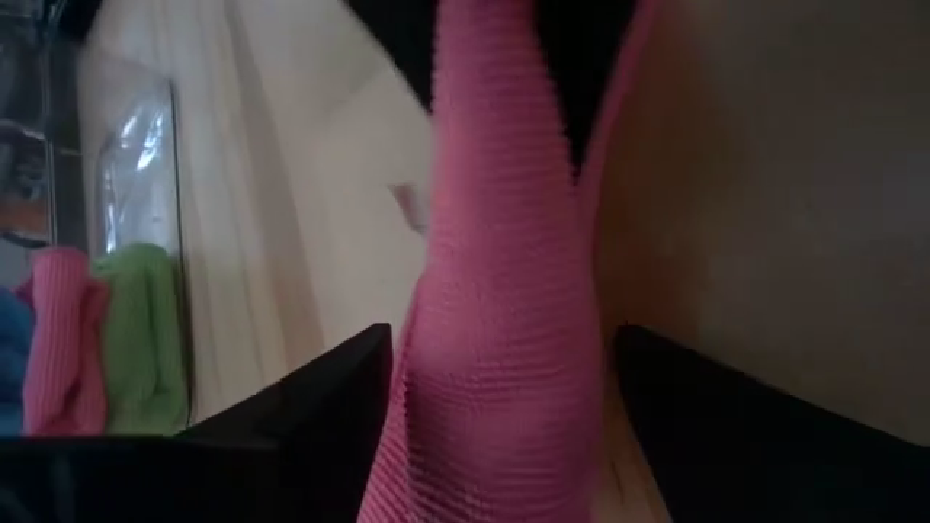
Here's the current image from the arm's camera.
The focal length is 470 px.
<question>Distance from the end of the fingers to the pink towel at (66, 298), please.</question>
<answer>Approximately 226 mm.</answer>
<question>Is the gripper to the left of the blue towel at (18, 318) in the image?</question>
<answer>nope</answer>
<question>Distance the end effector must still advance to draw even with the blue towel at (18, 318)?</question>
<answer>Approx. 102 mm.</answer>
